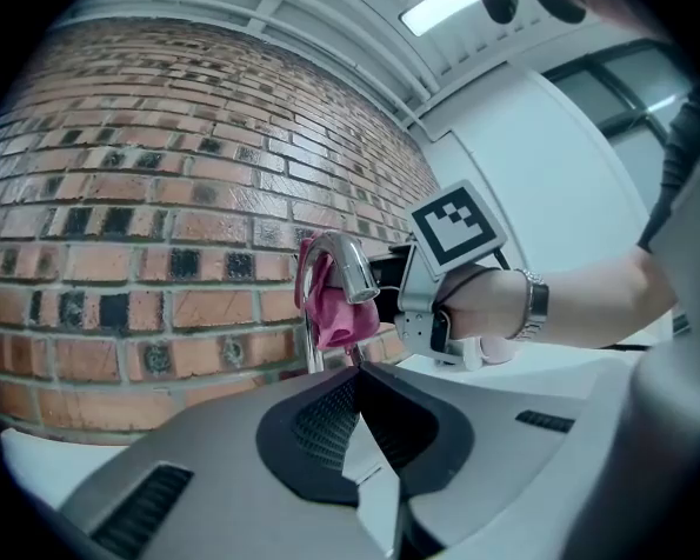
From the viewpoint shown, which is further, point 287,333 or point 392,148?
point 392,148

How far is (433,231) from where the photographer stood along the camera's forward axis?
0.130 meters

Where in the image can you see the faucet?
(346, 264)

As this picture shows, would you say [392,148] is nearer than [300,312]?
No

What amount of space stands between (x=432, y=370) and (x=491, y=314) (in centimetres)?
37.6

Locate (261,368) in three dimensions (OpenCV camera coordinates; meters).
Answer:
(-0.126, 0.127, 0.225)

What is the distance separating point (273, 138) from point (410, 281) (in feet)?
1.517

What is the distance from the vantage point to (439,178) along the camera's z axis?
1354mm

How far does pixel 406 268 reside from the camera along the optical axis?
14.7cm

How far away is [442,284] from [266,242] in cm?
27.0

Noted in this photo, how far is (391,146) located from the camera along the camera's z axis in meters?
0.857

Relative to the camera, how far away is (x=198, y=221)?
215 mm

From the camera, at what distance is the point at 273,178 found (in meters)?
0.320

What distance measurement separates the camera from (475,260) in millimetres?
120

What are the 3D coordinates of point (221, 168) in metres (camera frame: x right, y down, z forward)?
(-0.234, -0.201, 0.252)

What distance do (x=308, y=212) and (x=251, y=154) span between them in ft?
0.581

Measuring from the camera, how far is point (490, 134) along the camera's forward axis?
0.967 m

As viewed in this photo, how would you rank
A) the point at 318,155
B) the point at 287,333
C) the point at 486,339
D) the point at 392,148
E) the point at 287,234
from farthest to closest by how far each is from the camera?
the point at 392,148 > the point at 318,155 > the point at 486,339 > the point at 287,234 > the point at 287,333
